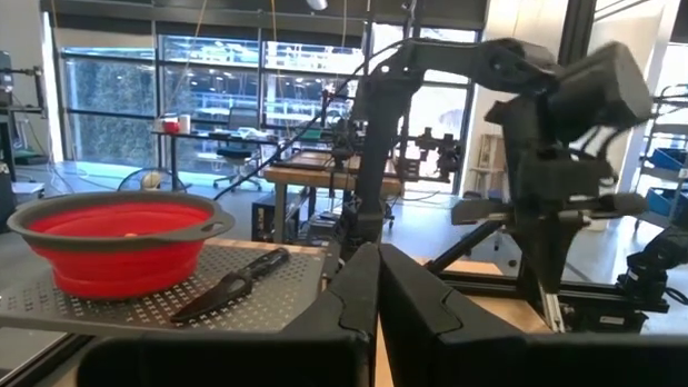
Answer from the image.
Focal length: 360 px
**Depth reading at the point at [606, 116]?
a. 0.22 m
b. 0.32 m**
b

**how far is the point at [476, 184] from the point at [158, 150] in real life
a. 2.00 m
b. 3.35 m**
b

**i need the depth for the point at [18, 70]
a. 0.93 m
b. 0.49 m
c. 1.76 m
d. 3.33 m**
d

